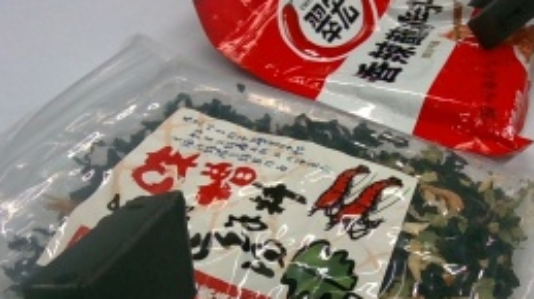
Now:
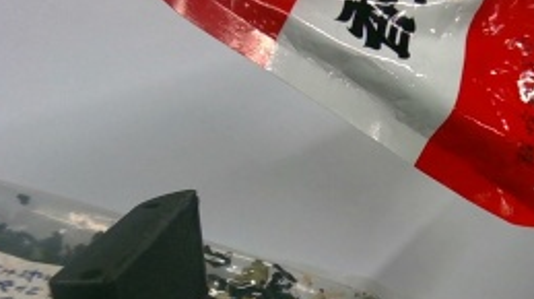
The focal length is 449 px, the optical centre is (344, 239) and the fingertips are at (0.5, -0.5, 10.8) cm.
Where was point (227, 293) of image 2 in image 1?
[411, 167]
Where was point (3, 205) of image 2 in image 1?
[226, 92]
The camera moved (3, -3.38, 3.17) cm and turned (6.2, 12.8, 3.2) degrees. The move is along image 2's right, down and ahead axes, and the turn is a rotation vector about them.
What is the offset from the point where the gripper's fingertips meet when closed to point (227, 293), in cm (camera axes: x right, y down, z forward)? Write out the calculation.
Same point in image 1: (411, 167)
Lens distortion: small
Corrected for the turn = (411, 167) rotated by (-6.2, -12.8, -3.2) degrees = (307, 216)
Parallax in x = 307 - 227 = 80 px
Pixels from centre = 307 - 344 = -37 px
Depth = (focal length · move right - pixels from centre · move ahead) / parallax = (449 · 3 - (-37) · 3.17) / 80 = (1347 - (-117.29)) / 80 = 1464.29 / 80 = 18.3 cm
Right of the camera = (x - centre x) · depth / focal length = (227 - 344) · 18.3 / 449 = -4.8 cm
Down from the camera = (y - centre y) · depth / focal length = (293 - 239) · 18.3 / 449 = 2.2 cm
From the fingertips = (right, down, depth) - fingertips = (-4.8, 2.2, 18.3) - (0.5, -0.5, 10.8) = (-5.3, 2.7, 7.5) cm
Between the fingers? no
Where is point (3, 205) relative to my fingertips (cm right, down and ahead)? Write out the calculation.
Same point in image 1: (226, 92)
Lens distortion: small
Corrected for the turn = (226, 92) rotated by (-6.2, -12.8, -3.2) degrees = (108, 144)
Parallax in x = 108 - 3 = 105 px
Pixels from centre = 108 - 344 = -236 px
Depth = (focal length · move right - pixels from centre · move ahead) / parallax = (449 · 3 - (-236) · 3.17) / 105 = (1347 - (-748.12)) / 105 = 2095.12 / 105 = 20.0 cm
Right of the camera ≈ -15.4 cm
Down from the camera ≈ -1.6 cm
From the fingertips = (right, down, depth) - fingertips = (-15.4, -1.6, 20.0) - (0.5, -0.5, 10.8) = (-15.9, -1.1, 9.2) cm
Between the fingers? no
